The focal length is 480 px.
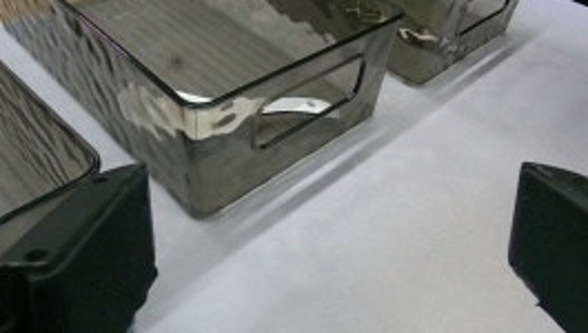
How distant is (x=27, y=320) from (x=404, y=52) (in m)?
0.323

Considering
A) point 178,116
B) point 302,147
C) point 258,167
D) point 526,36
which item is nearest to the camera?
point 178,116

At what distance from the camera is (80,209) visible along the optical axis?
76mm

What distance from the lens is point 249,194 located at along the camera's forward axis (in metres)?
0.268

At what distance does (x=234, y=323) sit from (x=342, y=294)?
2.08 inches

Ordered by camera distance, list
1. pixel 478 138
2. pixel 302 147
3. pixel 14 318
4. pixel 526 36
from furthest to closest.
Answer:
pixel 526 36 → pixel 478 138 → pixel 302 147 → pixel 14 318

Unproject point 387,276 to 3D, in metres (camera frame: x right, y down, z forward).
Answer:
(0.046, 0.054, 0.239)

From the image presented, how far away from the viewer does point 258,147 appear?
24.7 cm

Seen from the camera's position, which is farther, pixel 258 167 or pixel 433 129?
pixel 433 129

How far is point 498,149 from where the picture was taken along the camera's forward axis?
1.038 feet

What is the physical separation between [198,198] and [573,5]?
460 mm

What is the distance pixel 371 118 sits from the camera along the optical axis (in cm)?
32.7

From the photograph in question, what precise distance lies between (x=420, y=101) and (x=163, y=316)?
0.230m

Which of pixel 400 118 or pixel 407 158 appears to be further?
pixel 400 118

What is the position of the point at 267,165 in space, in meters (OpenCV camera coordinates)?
(-0.014, -0.001, 0.263)

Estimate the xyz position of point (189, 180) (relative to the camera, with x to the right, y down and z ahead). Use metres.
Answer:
(-0.050, 0.007, 0.233)

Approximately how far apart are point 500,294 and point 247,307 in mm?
124

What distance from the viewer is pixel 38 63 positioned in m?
0.331

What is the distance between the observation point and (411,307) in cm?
22.8

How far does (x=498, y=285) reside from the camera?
241 millimetres

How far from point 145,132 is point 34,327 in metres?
0.190

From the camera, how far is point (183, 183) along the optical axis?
24.1 centimetres

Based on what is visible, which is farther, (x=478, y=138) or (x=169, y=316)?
(x=478, y=138)
